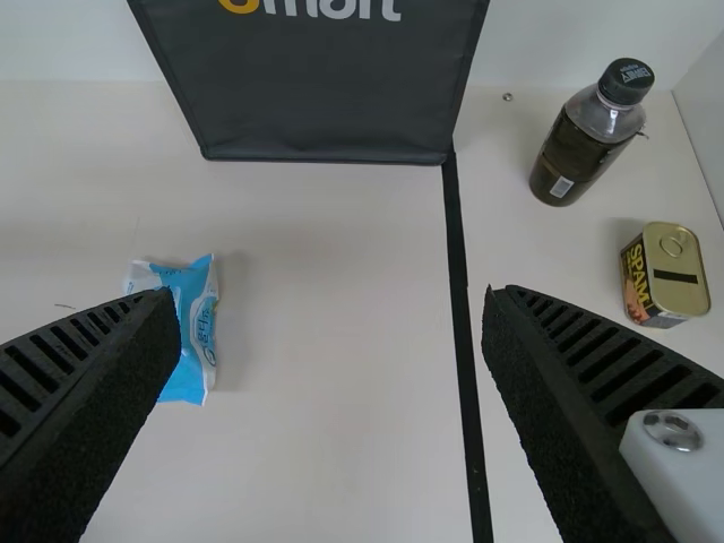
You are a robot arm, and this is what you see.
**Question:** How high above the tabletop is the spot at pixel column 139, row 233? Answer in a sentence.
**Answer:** It's 0.0 cm up.

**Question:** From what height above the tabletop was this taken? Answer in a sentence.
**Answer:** The camera is at 43.3 cm.

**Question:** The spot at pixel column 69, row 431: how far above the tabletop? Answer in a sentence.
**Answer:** It's 36.0 cm up.

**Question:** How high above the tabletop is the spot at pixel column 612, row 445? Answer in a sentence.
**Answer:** It's 36.5 cm up.

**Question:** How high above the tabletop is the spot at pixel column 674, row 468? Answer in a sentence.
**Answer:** It's 37.3 cm up.

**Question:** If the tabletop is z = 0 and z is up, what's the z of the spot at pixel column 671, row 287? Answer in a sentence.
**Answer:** Its height is 4.6 cm.

